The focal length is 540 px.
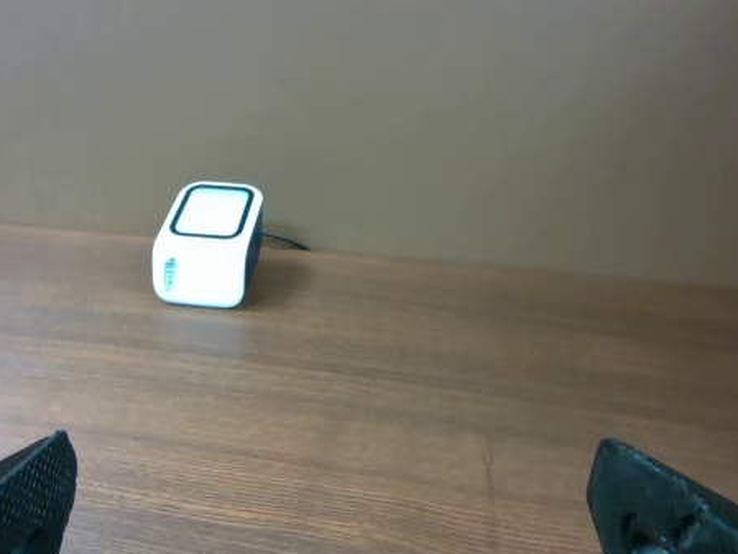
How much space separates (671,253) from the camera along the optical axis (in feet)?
2.028

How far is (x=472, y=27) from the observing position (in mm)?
526

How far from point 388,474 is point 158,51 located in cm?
48.4

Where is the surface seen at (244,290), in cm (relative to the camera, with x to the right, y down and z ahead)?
(-11.8, 1.2, 49.6)

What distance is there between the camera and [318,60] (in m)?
0.546

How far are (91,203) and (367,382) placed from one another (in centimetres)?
43.6

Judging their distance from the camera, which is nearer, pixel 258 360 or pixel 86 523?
pixel 86 523

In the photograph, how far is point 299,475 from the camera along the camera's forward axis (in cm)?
33.0

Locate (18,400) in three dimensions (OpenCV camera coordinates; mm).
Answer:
(-251, 89, 365)

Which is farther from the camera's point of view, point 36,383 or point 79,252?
point 79,252

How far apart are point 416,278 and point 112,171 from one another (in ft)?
1.245

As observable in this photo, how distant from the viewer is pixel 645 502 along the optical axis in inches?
3.23

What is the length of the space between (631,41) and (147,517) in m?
0.572

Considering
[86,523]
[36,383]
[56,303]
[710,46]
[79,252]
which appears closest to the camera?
[86,523]

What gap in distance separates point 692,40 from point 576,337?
12.03 inches

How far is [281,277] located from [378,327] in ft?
0.453

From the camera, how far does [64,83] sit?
1.867ft

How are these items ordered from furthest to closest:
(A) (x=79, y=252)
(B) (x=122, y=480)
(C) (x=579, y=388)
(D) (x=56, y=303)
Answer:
(A) (x=79, y=252) > (D) (x=56, y=303) > (C) (x=579, y=388) > (B) (x=122, y=480)

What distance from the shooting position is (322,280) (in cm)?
57.3

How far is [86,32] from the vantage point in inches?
21.42

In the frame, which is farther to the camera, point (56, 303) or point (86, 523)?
point (56, 303)

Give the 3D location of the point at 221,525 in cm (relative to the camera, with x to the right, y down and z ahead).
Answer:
(-8.2, 13.8, 29.3)

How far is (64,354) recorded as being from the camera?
41.9cm
